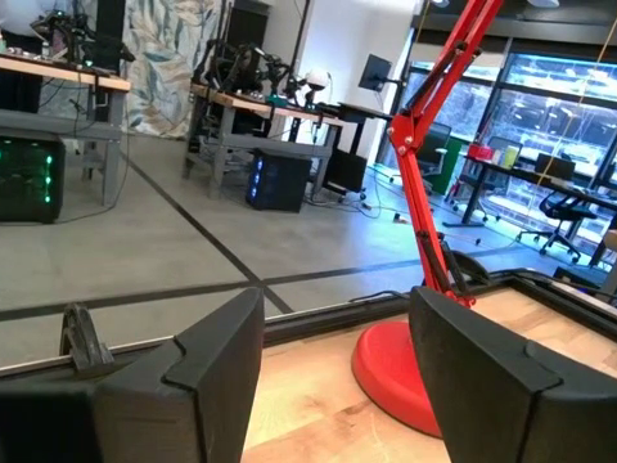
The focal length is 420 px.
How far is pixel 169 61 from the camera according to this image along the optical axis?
526.4 cm

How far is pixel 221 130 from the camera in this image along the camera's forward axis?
3414mm

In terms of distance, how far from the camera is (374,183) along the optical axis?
5750mm

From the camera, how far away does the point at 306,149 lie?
12.710 feet

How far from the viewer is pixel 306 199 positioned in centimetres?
434.2

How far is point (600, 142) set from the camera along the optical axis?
4.223 m

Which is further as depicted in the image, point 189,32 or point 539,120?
point 189,32

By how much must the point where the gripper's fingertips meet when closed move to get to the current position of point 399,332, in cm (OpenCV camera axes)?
(8.8, 8.7, 33.2)

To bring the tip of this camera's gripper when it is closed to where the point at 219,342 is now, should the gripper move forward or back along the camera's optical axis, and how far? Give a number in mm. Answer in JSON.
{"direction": "back", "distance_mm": 36}

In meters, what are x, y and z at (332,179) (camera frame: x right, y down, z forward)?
(0.257, -0.566, 4.551)

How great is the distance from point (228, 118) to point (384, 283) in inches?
70.87

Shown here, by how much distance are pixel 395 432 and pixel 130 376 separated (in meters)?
0.330

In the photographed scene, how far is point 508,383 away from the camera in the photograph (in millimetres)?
63

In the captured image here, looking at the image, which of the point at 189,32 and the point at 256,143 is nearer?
the point at 256,143

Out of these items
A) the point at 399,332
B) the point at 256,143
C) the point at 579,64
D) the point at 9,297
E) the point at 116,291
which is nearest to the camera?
the point at 399,332

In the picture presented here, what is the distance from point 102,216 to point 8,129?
2.392ft

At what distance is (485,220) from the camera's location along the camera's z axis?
481.2 centimetres

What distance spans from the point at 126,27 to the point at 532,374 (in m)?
5.868

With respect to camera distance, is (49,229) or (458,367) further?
(49,229)

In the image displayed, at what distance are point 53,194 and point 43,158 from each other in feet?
0.716

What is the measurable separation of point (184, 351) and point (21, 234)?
266.1 cm

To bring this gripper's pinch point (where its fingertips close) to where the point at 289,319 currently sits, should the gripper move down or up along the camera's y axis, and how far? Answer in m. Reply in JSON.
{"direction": "down", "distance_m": 0.072}

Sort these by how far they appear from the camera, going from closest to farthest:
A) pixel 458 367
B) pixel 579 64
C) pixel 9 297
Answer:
pixel 458 367 → pixel 9 297 → pixel 579 64

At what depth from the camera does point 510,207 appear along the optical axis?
4595mm

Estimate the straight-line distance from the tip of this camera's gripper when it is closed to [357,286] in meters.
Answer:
2.648

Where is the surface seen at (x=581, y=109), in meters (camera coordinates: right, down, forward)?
(2.872, -1.278, 4.392)

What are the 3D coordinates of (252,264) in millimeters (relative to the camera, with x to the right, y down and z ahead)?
(-352, 206, 2617)
